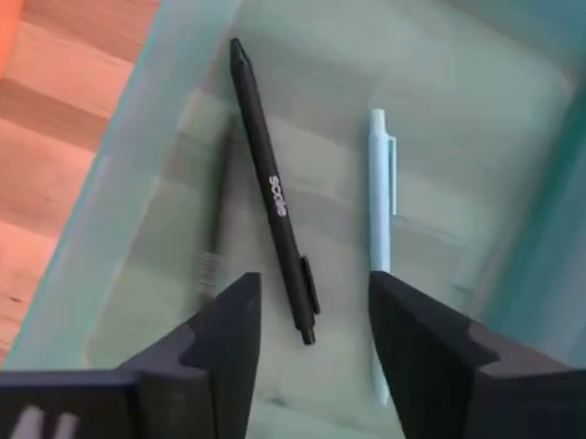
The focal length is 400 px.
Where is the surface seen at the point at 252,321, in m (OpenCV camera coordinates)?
(-0.009, 0.022, 0.085)

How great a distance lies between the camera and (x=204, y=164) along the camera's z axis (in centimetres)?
18.5

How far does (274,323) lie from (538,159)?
160mm

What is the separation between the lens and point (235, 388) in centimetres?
7.1

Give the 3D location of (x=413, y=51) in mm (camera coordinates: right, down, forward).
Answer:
(58, -81, 192)

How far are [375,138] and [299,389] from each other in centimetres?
13.2

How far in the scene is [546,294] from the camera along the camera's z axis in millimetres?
213

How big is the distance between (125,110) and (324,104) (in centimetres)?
9.3

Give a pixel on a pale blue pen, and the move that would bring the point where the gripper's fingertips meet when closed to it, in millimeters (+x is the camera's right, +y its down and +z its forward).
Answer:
(380, 209), offset (34, -24, 82)

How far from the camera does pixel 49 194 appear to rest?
178 millimetres

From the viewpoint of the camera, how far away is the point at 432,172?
0.20 m

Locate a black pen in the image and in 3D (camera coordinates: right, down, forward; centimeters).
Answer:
(275, 194), at (-0.8, -1.1, 18.3)

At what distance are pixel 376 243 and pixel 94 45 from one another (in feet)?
0.52

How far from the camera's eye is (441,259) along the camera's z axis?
0.20 metres

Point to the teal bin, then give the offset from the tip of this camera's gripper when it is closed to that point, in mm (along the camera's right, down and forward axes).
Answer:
(148,159), offset (-75, -47, 73)

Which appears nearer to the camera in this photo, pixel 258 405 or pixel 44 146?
pixel 44 146

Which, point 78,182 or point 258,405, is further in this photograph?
point 258,405

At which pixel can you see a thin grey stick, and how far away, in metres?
[214,238], 0.189 metres

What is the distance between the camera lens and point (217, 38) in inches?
7.11

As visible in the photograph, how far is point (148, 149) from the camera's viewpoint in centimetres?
18.2
